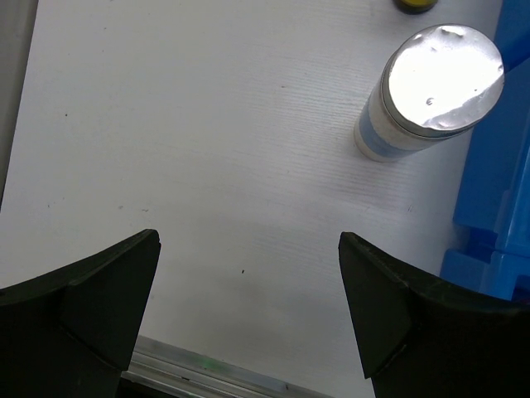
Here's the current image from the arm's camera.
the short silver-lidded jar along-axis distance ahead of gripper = 7.2 cm.
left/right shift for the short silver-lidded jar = 9.9 cm right.
